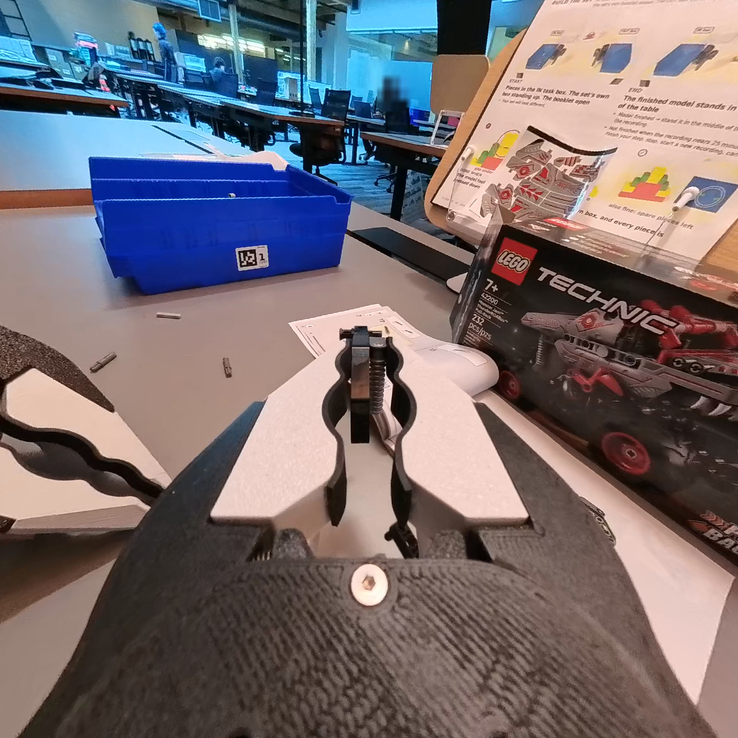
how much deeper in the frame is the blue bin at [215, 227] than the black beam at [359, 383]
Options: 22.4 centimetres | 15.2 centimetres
22.4 centimetres
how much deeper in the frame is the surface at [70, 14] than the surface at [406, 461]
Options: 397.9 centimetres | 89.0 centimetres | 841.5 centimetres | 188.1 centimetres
397.9 centimetres
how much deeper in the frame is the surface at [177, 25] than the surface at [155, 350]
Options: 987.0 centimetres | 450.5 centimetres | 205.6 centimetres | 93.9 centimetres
450.5 centimetres
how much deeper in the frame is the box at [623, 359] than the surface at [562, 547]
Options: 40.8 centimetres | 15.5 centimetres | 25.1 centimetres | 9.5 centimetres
15.5 centimetres
